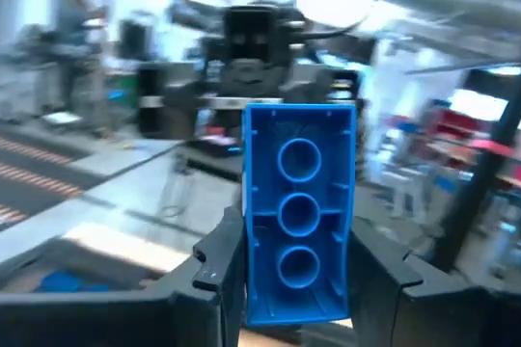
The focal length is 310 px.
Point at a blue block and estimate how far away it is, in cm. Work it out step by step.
Position in the image: (299, 136)
Edges: (299, 104), (299, 323)
Span in pixels = 323 - 104 = 219 px
Physical span: about 6.2 cm
Distance from the camera = focal length * physical span / span in pixels = 310 * 6.2 / 219 = 8.8 cm
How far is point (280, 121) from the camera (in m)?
0.09
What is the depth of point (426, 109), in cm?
425.3
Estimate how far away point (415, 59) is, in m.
4.20
